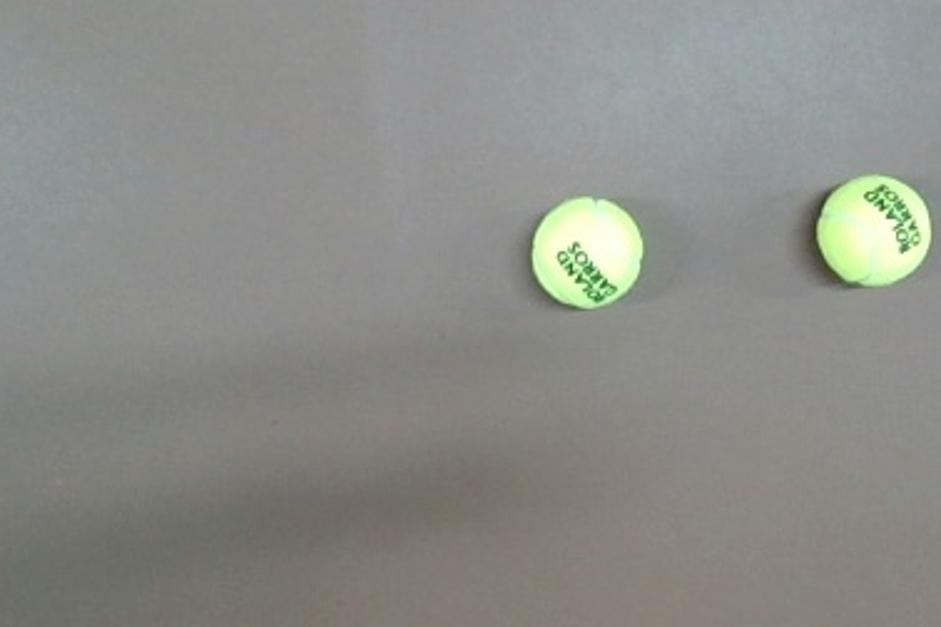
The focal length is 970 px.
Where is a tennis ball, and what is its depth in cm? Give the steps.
Pixel: (586, 240)
Edges: (587, 197), (587, 307)
Size in the image = 307 - 197 = 110 px
Real size ≈ 6.6 cm
Depth = focal length × real size / size in the image = 970 × 6.6 / 110 = 58.2 cm
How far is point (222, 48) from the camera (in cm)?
61.6
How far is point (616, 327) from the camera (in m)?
0.64
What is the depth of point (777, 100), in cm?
62.3
